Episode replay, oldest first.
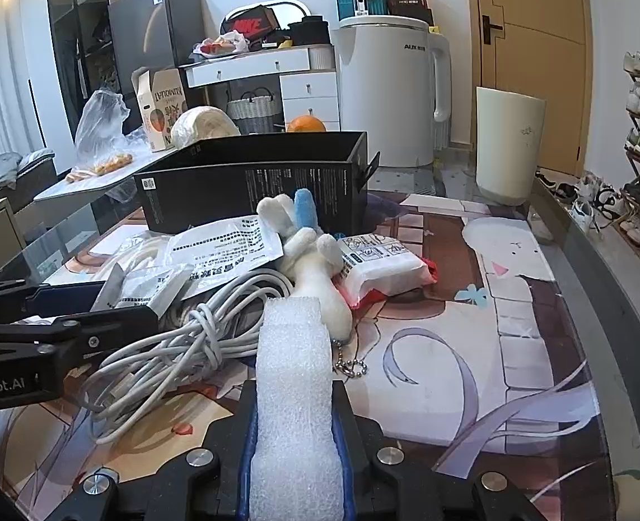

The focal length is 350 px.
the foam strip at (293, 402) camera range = 10 cm
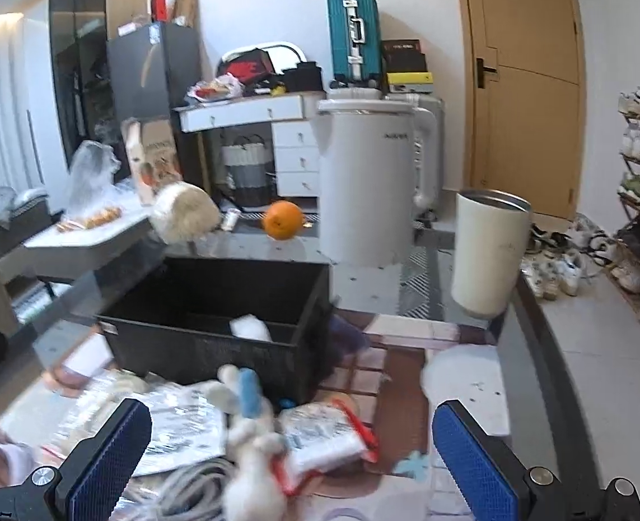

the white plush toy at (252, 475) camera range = 17 cm
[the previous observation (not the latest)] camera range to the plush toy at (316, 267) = 19 cm
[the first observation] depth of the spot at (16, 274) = 29 cm
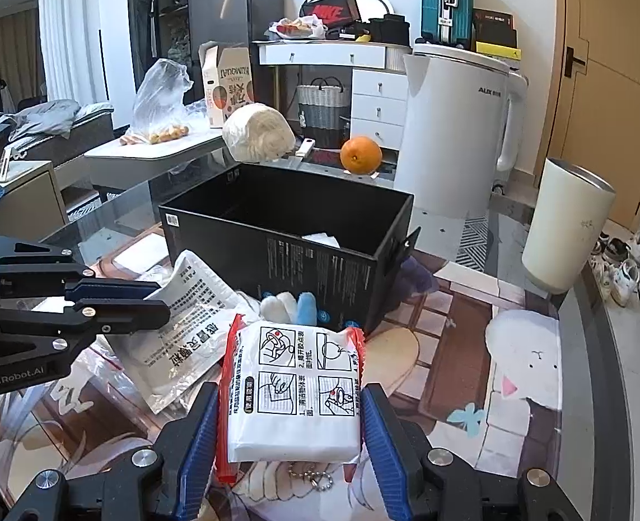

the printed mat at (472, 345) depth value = 24 cm
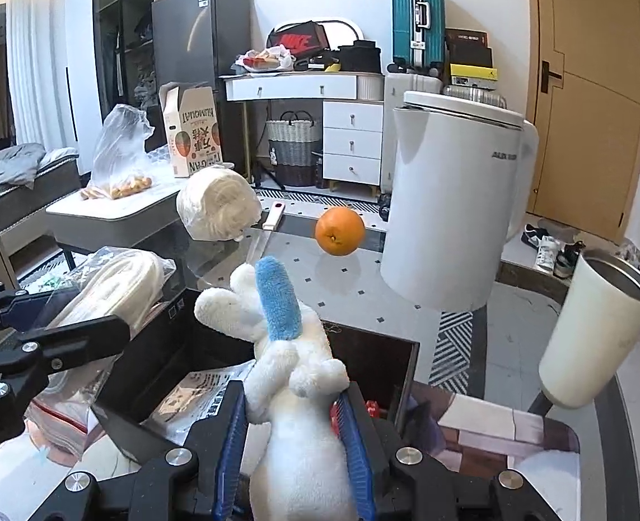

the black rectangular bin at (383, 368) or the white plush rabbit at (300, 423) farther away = The black rectangular bin
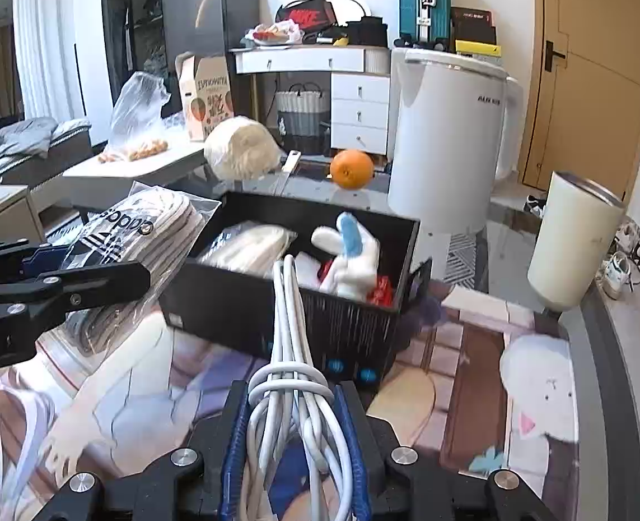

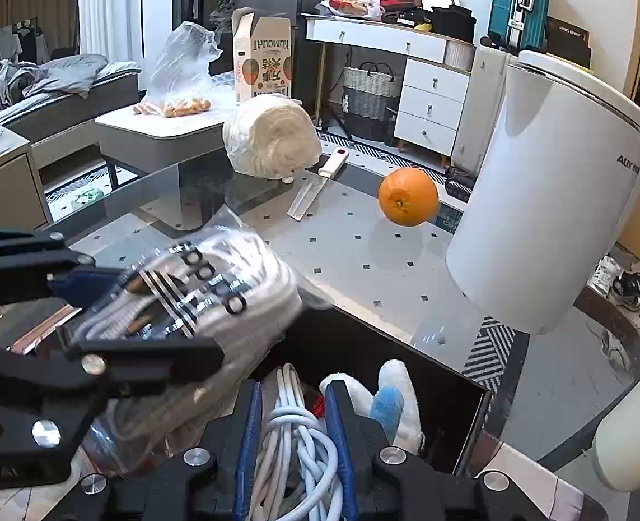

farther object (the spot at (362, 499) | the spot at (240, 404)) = The spot at (240, 404)
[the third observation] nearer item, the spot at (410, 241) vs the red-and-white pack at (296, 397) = The red-and-white pack at (296, 397)
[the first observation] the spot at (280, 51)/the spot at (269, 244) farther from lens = The spot at (280, 51)
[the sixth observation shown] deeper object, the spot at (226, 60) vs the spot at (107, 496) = The spot at (226, 60)
